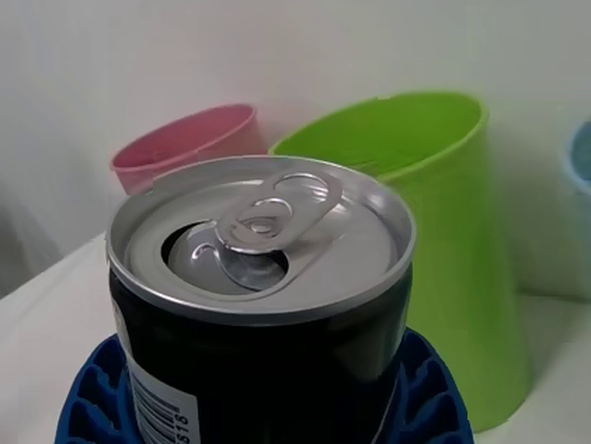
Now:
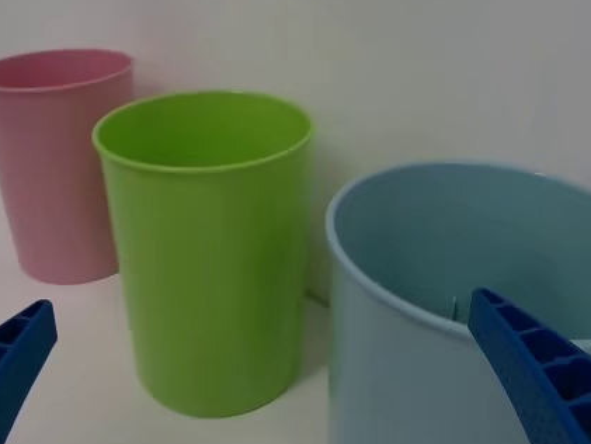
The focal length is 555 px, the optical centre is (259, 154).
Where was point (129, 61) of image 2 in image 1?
[251, 109]
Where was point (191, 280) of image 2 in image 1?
[410, 294]
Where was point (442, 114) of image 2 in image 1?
out of view
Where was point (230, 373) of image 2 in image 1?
[473, 384]
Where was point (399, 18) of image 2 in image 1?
out of view
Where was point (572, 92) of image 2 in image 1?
out of view
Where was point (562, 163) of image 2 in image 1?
out of view
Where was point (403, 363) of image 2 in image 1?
out of view
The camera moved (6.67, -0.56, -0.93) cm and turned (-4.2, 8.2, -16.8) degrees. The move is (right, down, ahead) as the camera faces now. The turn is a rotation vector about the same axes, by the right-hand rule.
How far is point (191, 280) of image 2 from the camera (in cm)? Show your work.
Match in image 1: (410, 294)
Lens distortion: small
With the camera's turn undone = (410, 294) rotated by (4.2, -8.2, 16.8) degrees = (288, 274)
Disparity in x = 288 - 191 = 97 px
Pixels from centre = 288 - 259 = 29 px
Depth = (focal length * move right - pixels from centre * move ahead) / disparity = (555 * 6.67 - 29 * (-0.93)) / 97 = (3701.85 - (-26.97)) / 97 = 3728.82 / 97 = 38.4 cm
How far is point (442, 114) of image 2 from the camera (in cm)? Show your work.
Match in image 1: out of view, so can't triangulate
Estimated depth: about 41.7 cm
